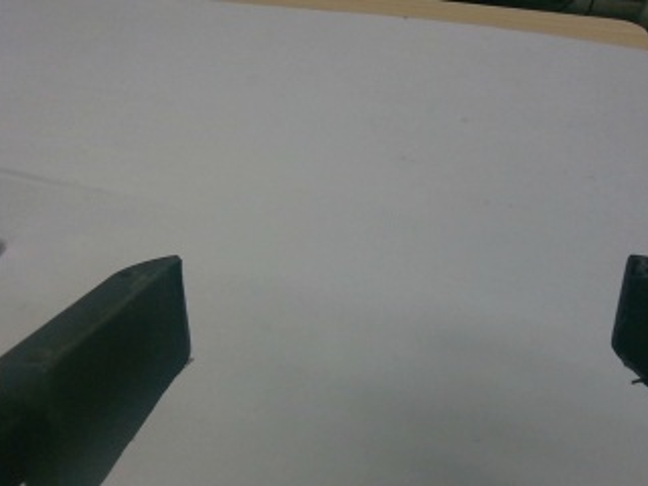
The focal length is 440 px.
Input: how far is it the spot at (329, 420) to the spot at (215, 197)
Answer in inches.
Output: ~5.2 inches
Input: Distance of the spot at (410, 71) from the lens (inches)?
Output: ~12.1 inches
Input: How do the spot at (329, 420) and the spot at (215, 197) compare, which is closer to the camera?
Output: the spot at (329, 420)
